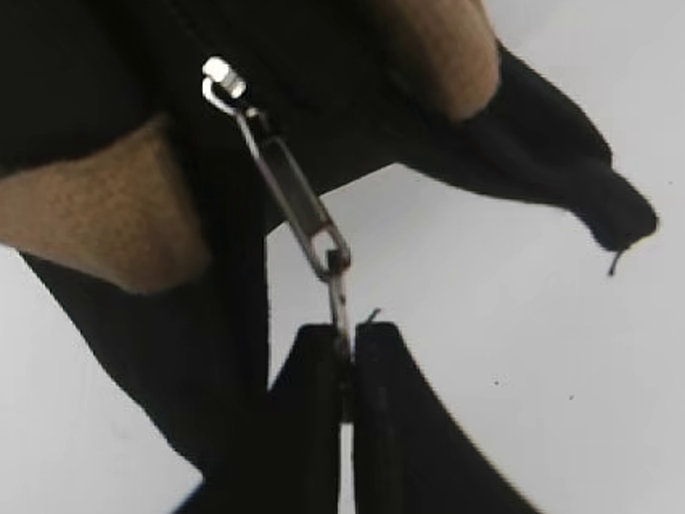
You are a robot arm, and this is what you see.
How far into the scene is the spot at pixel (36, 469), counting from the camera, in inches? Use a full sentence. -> Looking through the camera, the spot at pixel (36, 469) is about 11.8 in away.
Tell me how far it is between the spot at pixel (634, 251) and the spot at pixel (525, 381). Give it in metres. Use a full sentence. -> The estimated distance from the spot at pixel (525, 381) to the spot at pixel (634, 251) is 0.066 m.
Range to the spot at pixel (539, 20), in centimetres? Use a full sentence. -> The distance from the camera to the spot at pixel (539, 20) is 27.5 cm.
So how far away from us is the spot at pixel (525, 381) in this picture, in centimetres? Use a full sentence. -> The depth of the spot at pixel (525, 381) is 31.3 cm.
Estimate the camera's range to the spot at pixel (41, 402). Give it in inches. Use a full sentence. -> The estimated depth of the spot at pixel (41, 402) from the camera is 11.5 in.
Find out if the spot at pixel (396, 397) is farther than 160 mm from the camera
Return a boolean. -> False
